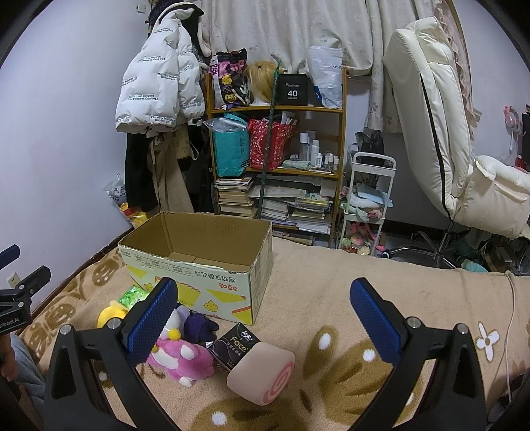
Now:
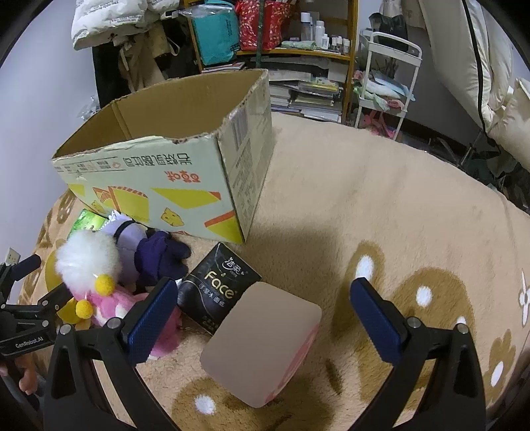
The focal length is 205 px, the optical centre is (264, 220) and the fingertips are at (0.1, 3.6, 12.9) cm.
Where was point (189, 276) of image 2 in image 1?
[221, 338]
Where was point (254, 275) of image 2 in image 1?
[257, 340]
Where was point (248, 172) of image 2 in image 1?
[258, 287]
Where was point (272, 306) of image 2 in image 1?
[267, 351]
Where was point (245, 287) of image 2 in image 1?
[252, 345]
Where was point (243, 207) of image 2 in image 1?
[254, 304]
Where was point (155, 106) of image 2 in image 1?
[195, 227]
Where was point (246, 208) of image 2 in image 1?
[255, 305]
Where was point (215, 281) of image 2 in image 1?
[236, 342]
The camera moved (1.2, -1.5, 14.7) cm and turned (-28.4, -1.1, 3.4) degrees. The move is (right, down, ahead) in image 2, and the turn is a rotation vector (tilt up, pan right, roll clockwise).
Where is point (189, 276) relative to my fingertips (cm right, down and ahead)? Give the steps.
In image 1: (221, 338)
Lens distortion: too large to triangulate
Depth by eye: about 15.0 cm
Right of the camera: about -5.9 cm
Down from the camera: about 4.4 cm
Offset = (right, down, depth) - fingertips = (-5.9, 4.4, 15.0) - (0.1, 3.6, 12.9) = (-6.0, 0.8, 2.1) cm
Is that point where the fingertips would close? no
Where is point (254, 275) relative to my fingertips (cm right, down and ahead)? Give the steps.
In image 1: (257, 340)
Lens distortion: too large to triangulate
Depth by eye: about 16.3 cm
Right of the camera = (x - centre x) * depth / focal length = (254 - 264) * 16.3 / 205 = -0.8 cm
Down from the camera = (y - centre y) * depth / focal length = (275 - 220) * 16.3 / 205 = 4.4 cm
Offset = (right, down, depth) - fingertips = (-0.8, 4.4, 16.3) - (0.1, 3.6, 12.9) = (-0.9, 0.8, 3.4) cm
Is that point where the fingertips would close? no
